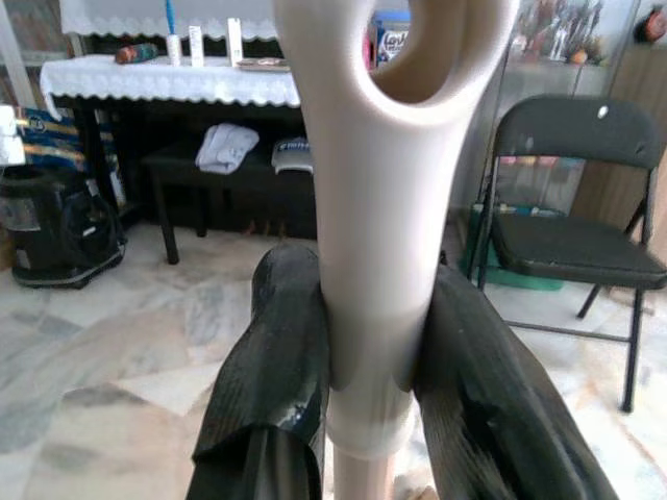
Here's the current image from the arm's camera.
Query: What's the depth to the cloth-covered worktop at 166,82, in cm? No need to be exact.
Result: 136 centimeters.
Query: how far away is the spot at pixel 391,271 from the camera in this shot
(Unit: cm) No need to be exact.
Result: 7 centimeters.
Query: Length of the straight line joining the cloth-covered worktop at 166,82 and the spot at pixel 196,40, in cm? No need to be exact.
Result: 17 centimeters.
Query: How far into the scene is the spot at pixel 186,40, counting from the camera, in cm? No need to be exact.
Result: 146 centimeters.
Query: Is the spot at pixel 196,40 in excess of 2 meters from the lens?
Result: No.
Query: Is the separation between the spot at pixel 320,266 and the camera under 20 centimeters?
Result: Yes.
